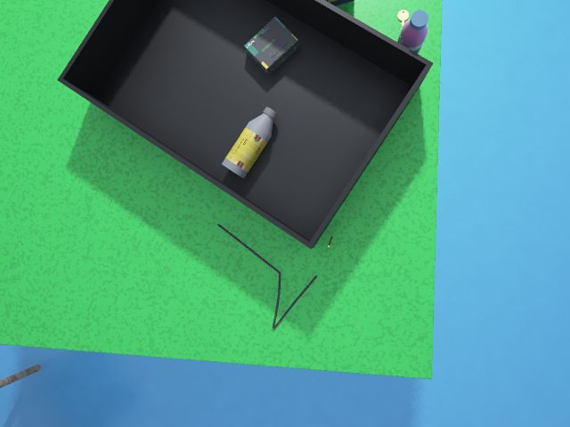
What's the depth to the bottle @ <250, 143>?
The camera is separated from the bottle @ <250, 143> by 85.5 cm.
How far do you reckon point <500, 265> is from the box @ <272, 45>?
Point <500, 265> and the box @ <272, 45> are 126.0 cm apart.
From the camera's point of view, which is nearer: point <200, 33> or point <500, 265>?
Out of point <200, 33> and point <500, 265>, closest to the camera is point <200, 33>.
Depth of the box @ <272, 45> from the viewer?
The box @ <272, 45> lies at roughly 88.3 cm from the camera.
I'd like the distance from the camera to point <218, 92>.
The depth of point <218, 92> is 92.4 cm.
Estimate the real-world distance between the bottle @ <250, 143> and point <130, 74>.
Point <130, 74> lies at a distance from the bottle @ <250, 143> of about 33.8 cm.
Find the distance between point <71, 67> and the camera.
The camera sees point <71, 67> at a depth of 84.1 cm.
